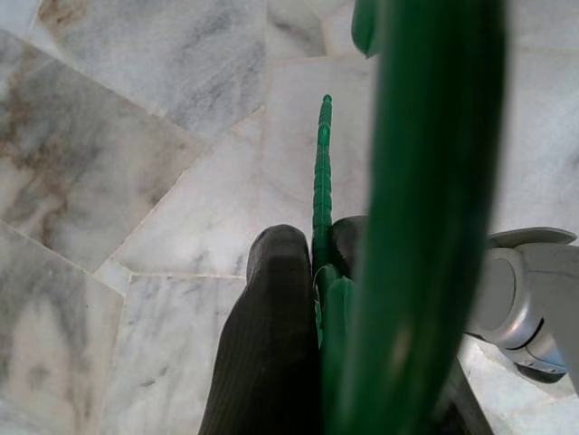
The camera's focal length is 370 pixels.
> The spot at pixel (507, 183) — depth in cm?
61.5
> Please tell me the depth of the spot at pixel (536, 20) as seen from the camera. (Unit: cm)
58.9
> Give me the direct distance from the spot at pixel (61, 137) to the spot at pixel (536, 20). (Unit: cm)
84.0
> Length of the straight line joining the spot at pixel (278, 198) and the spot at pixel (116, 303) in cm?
37.1
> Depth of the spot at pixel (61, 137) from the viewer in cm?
67.6
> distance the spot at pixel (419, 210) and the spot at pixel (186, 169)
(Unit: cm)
60.4
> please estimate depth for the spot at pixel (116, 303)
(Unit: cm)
70.0
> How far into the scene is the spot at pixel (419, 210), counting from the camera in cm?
11.0
